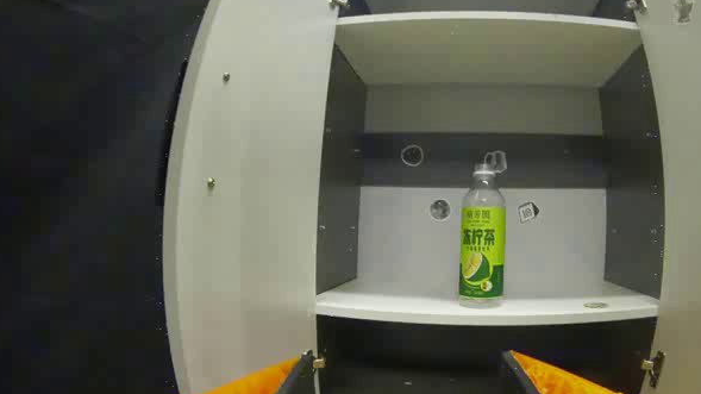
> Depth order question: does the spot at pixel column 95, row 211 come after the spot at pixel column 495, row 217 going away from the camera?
yes
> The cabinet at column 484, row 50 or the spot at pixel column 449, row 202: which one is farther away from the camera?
the spot at pixel column 449, row 202
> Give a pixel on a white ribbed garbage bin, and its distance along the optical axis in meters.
not found
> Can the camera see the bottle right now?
yes
